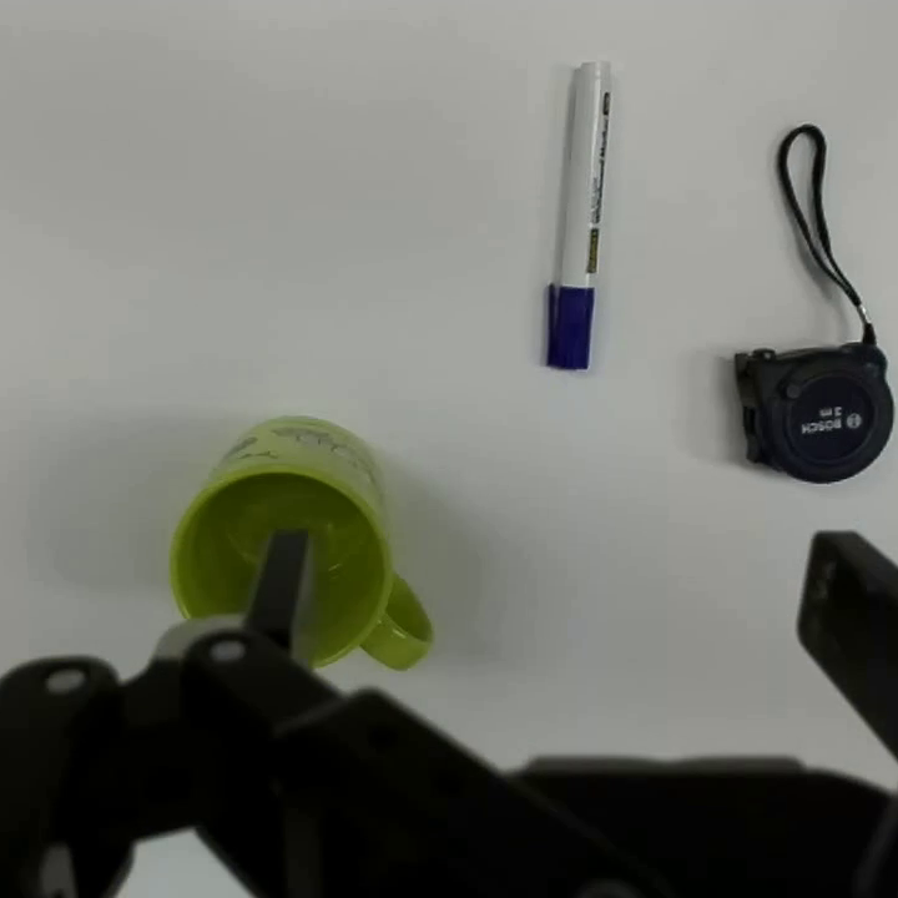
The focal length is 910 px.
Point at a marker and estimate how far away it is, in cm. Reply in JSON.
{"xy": [584, 187], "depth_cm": 41.0}
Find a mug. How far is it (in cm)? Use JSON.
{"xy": [303, 449], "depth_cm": 36.8}
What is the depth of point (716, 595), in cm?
46.1
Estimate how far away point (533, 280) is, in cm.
41.9
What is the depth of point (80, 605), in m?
0.45
